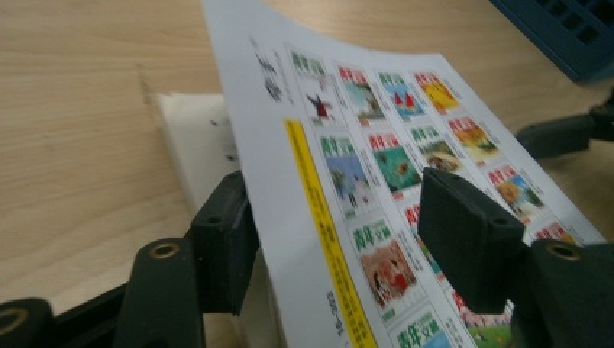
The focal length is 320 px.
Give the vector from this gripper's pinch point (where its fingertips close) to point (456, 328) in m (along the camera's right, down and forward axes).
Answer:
(0.051, 0.055, 0.013)

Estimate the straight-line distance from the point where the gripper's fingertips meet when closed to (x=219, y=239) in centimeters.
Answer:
5.3

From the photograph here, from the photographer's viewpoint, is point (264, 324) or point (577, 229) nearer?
point (264, 324)

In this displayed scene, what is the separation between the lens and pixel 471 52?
0.850 feet

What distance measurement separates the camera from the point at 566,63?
280 mm

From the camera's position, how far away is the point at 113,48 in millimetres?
171

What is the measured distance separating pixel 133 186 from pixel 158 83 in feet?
0.203

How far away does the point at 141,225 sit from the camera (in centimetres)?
12.8

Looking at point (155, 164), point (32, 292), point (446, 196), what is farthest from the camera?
point (155, 164)

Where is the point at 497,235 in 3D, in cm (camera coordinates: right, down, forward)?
(4.1, 1.3, 6.8)

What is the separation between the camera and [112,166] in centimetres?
13.8

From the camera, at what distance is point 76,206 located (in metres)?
0.126

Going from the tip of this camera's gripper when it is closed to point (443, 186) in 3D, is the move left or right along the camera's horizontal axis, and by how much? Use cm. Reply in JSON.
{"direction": "right", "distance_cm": 2.8}

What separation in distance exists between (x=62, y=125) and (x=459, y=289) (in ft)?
0.558

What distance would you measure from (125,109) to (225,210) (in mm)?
111

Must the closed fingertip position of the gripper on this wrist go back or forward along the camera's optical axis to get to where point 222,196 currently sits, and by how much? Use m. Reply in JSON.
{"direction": "back", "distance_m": 0.030}

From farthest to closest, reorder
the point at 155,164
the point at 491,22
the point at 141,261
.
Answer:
1. the point at 491,22
2. the point at 155,164
3. the point at 141,261

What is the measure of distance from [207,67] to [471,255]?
0.165m

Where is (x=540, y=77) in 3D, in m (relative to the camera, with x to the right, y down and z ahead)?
(0.200, -0.083, 0.268)

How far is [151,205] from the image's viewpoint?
5.25 inches

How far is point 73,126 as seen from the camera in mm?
142

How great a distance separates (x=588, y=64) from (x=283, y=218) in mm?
314

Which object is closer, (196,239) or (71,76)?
(196,239)

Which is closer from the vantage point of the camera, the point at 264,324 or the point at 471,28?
the point at 264,324

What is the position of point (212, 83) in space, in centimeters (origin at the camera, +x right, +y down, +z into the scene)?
(-5.3, -5.1, 17.6)

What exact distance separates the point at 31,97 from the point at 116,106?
0.117ft

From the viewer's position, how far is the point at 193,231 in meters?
0.070
